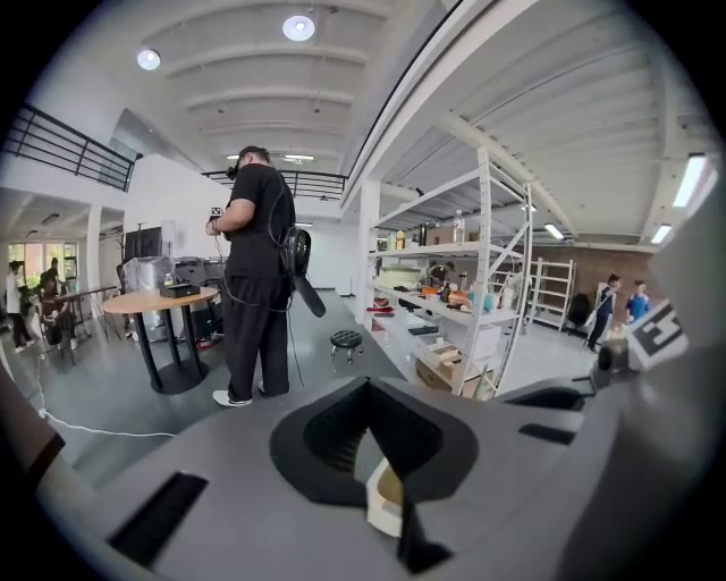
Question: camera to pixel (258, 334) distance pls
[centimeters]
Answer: Looks like 82.9 centimeters.

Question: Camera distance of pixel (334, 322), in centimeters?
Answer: That's 275.2 centimeters.

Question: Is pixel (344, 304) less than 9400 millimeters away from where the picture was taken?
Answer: Yes.

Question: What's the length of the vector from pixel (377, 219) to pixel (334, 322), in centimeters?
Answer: That's roughly 176.7 centimeters.

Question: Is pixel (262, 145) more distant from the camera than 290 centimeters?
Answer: Yes.

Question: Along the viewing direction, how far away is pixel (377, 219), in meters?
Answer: Somewhere near 2.480 meters.

